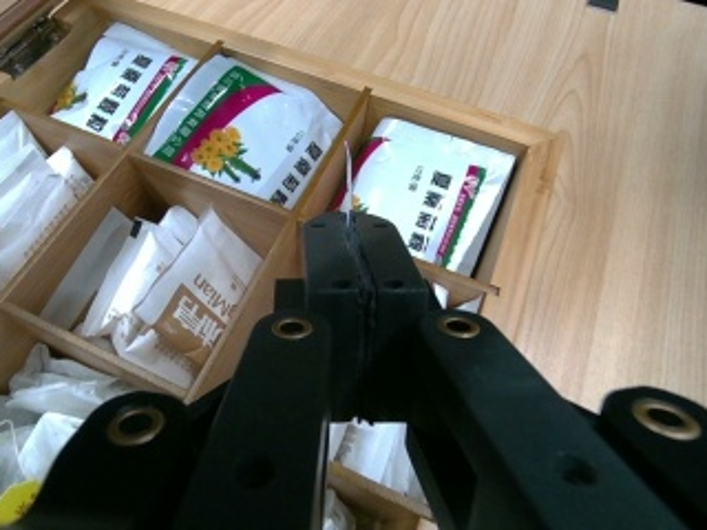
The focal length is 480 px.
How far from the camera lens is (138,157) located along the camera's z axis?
171 millimetres

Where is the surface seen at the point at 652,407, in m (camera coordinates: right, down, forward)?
(0.035, 0.017, 0.059)

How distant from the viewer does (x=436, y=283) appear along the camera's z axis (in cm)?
16.2

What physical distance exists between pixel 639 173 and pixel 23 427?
1.068 ft

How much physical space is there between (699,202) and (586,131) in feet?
0.239

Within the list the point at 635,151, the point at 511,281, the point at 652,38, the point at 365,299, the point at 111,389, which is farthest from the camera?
the point at 652,38

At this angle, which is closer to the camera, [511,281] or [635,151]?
[511,281]

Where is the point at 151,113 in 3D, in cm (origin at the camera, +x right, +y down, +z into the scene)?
(-8.4, -6.3, 19.2)

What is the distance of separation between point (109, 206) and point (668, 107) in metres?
0.342

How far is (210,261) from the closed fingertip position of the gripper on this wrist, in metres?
0.080

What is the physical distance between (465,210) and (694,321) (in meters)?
0.143

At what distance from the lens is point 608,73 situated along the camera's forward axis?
33.8 centimetres

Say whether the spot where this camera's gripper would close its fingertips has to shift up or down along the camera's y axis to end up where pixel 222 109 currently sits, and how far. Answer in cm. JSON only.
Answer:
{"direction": "up", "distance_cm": 5.8}

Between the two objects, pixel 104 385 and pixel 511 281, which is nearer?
pixel 104 385

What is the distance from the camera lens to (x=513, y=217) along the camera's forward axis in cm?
17.2

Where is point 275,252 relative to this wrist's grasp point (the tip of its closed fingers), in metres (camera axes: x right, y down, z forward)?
(-0.022, 0.000, 0.052)

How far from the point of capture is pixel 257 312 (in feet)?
0.508

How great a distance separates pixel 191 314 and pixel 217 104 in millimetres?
86

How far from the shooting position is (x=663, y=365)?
23.4 centimetres

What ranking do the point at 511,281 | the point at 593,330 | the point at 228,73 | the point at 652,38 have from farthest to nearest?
the point at 652,38
the point at 593,330
the point at 228,73
the point at 511,281

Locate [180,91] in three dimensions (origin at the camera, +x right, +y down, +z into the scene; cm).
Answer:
(-6.9, -6.9, 18.6)

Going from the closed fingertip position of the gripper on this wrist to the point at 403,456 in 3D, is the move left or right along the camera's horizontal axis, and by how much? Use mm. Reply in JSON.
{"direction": "right", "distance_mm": 19}

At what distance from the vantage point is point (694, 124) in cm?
32.0

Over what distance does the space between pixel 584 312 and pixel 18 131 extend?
0.866ft

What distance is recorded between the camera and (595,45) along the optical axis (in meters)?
0.353

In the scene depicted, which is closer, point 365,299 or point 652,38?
point 365,299

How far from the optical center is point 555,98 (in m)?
0.321
